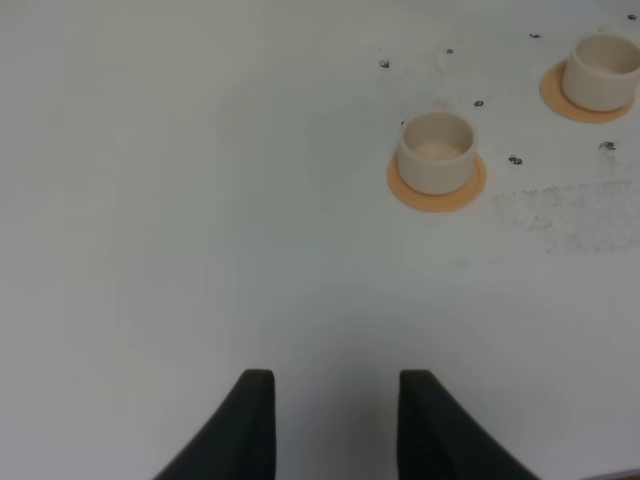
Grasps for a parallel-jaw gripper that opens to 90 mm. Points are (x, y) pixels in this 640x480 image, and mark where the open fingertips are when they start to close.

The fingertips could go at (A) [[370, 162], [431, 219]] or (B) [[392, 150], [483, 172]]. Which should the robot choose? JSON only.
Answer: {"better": "B", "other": "slips"}

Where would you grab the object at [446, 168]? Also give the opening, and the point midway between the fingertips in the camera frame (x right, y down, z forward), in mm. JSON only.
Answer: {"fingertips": [[382, 159], [489, 166]], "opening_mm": 77, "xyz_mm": [80, -58, 440]}

